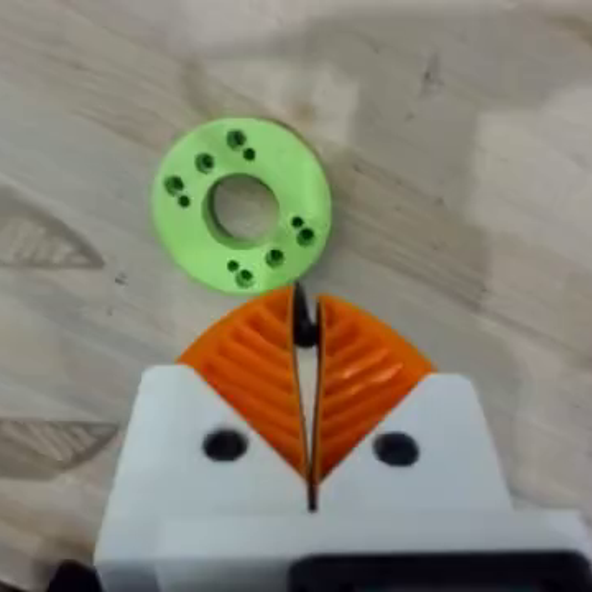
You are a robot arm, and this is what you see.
Any idea how wide the green disc located at x=232, y=147 is? A rough figure will do.
=> Approximately 0.09 m
Say the depth of the green disc located at x=232, y=147. A rough figure will do.
=> Approximately 0.29 m
